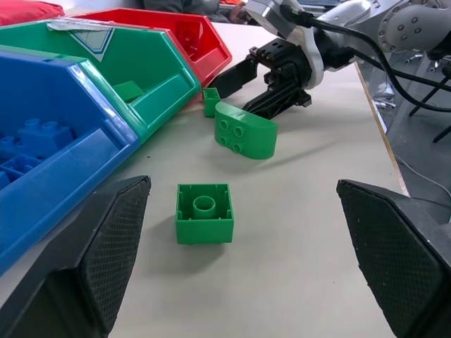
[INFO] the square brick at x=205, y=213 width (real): 3.1 centimetres
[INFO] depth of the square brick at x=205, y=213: 15.4 centimetres
